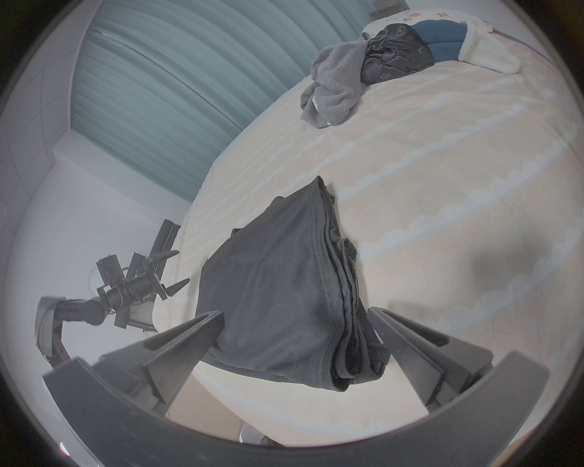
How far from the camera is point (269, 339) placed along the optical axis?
0.131 metres

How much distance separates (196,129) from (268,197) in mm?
1739

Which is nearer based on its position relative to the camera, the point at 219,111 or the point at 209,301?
the point at 209,301

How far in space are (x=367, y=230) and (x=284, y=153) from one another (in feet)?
0.925

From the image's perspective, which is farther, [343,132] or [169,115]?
[169,115]

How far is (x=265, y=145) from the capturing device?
469mm

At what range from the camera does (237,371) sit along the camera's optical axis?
151 mm

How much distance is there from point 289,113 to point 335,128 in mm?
366

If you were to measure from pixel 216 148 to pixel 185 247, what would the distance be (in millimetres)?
1427

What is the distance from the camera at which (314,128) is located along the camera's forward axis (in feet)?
0.990

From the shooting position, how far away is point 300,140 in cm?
31.6

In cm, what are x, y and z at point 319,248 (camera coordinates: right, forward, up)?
(2.6, 14.1, -1.4)

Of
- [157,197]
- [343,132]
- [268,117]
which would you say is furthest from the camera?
[157,197]

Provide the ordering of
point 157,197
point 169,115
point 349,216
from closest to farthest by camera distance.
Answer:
point 349,216
point 169,115
point 157,197

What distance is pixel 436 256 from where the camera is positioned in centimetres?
9.3

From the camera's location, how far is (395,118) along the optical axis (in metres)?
0.168

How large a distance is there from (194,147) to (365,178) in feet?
6.634

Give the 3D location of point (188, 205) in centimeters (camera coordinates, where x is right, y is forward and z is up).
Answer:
(-169.8, 230.3, 46.9)

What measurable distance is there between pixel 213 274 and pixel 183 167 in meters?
2.159

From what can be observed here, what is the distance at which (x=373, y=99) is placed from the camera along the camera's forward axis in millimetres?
216

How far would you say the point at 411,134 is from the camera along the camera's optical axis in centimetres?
14.2

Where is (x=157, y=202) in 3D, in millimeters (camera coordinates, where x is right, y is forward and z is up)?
(-2016, 1902, 473)

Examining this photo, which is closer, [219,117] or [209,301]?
[209,301]
